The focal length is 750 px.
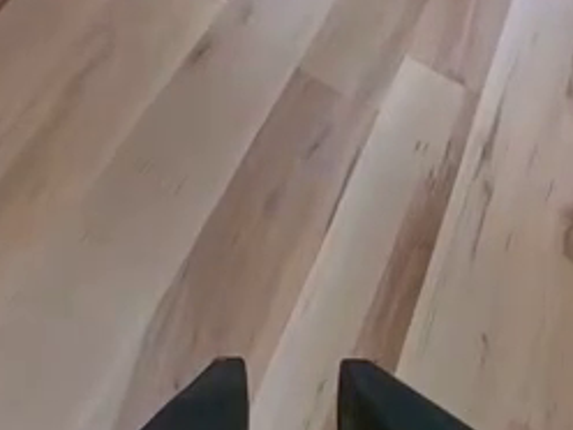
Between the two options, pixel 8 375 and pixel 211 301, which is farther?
pixel 211 301

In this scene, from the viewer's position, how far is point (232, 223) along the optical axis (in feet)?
0.954

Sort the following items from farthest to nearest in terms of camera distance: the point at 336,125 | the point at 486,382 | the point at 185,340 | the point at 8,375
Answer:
1. the point at 336,125
2. the point at 486,382
3. the point at 185,340
4. the point at 8,375

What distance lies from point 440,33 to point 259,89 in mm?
125

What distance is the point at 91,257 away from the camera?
26.0 cm

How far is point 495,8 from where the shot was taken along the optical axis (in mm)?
445

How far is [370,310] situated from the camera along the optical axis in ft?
0.957

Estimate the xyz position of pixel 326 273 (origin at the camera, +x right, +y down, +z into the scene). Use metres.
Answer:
(0.015, 0.023, 0.295)

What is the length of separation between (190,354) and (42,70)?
0.437 ft

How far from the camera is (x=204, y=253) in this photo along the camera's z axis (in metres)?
0.279

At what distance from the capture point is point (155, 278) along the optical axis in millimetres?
265

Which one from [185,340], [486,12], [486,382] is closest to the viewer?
[185,340]

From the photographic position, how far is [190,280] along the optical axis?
270mm

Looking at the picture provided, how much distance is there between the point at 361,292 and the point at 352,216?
0.119 feet

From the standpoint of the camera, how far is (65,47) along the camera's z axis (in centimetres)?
31.1

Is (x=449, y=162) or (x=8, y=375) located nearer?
(x=8, y=375)

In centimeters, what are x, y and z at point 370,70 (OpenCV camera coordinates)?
(4.0, -7.0, 37.4)

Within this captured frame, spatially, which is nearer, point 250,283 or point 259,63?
point 250,283

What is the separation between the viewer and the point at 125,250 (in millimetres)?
267

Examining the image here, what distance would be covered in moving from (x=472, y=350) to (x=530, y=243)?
0.234 ft

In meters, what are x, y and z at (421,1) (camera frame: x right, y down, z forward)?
(0.072, -0.116, 0.422)

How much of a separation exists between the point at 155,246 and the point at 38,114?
7.1 cm

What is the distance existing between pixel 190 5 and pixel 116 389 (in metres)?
0.193
